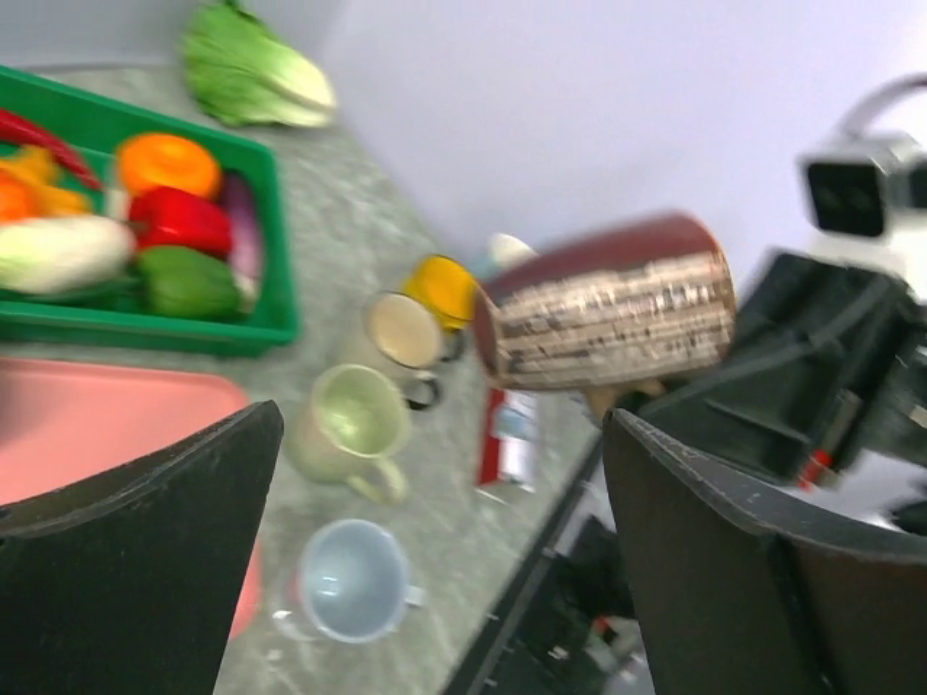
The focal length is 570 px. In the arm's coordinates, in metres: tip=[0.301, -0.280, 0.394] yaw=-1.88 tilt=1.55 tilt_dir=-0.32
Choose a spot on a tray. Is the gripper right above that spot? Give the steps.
Tray: at (110, 416)
Spot straight below the gripper: (160, 647)
Error right in the picture ≈ -0.089 m
Error up in the picture ≈ 0.155 m
Picture right, in the arm's axes = (cos(yaw), sin(yaw)) = (cos(-1.88), sin(-1.88)) = (-0.304, -0.953)
Picture up, in the arm's axes = (-sin(yaw), cos(yaw)) = (0.953, -0.304)
Move = error right × picture right + error up × picture up = -0.089 × (-0.304, -0.953) + 0.155 × (0.953, -0.304) = (0.175, 0.038) m
New position = tip + move = (0.301, -0.280) + (0.175, 0.038) = (0.476, -0.242) m
Length of the move = √(0.175² + 0.038²) = 0.179 m
Lined up (within 0.02 m)? 0.179 ≥ 0.02, so no
